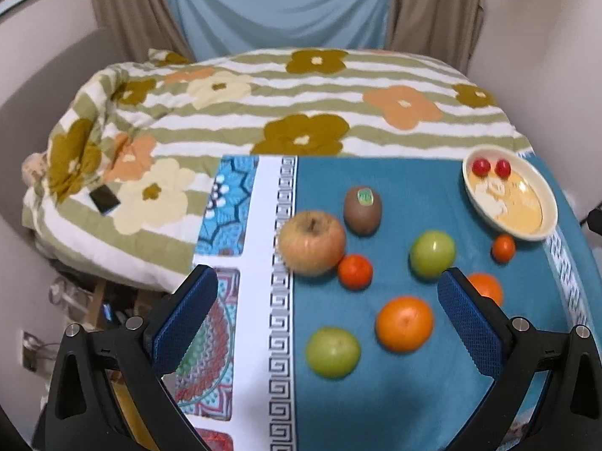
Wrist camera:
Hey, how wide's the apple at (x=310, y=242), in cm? 7.0
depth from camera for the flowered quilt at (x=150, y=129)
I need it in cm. 77.5
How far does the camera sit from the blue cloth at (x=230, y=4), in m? 1.124
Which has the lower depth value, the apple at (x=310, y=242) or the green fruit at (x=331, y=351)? green fruit
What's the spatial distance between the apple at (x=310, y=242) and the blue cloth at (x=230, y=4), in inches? 60.3
